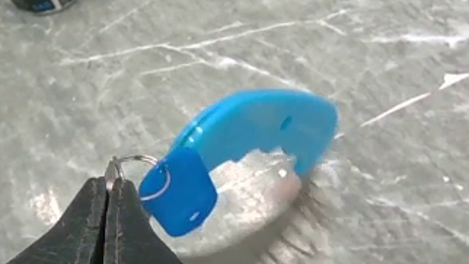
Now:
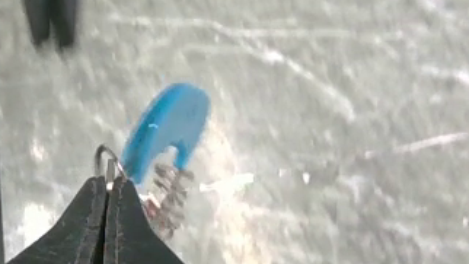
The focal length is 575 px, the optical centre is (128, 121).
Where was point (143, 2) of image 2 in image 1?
[91, 40]
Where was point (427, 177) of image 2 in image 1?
[399, 144]
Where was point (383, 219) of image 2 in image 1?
[366, 196]
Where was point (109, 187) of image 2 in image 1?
on the gripper
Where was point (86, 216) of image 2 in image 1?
on the gripper
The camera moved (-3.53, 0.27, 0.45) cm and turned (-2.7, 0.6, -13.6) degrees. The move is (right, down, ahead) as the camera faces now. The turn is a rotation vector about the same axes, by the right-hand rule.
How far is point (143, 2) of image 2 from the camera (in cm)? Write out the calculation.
In image 1: (91, 40)
Lens distortion: small
With the camera's turn undone = (91, 40) rotated by (2.7, -0.6, 13.6) degrees = (108, 5)
Shift in x = 108 − 143 = -35 px
Pixels from centre = 108 − 128 = -20 px
Depth = (focal length × move right − pixels from centre × move ahead) ÷ shift = (575 × (-3.53) − (-20) × 0.45) ÷ (-35) = (-2029.75 − (-9)) ÷ (-35) = -2020.75 ÷ (-35) = 57.7 cm
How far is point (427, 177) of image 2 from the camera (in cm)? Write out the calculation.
In image 1: (399, 144)
Lens distortion: small
With the camera's turn undone = (399, 144) rotated by (2.7, -0.6, 13.6) degrees = (381, 179)
Shift in x = 381 − 427 = -46 px
Pixels from centre = 381 − 128 = 253 px
Depth = (focal length × move right − pixels from centre × move ahead) ÷ shift = (575 × (-3.53) − 253 × 0.45) ÷ (-46) = (-2029.75 − 113.85) ÷ (-46) = -2143.6 ÷ (-46) = 46.6 cm
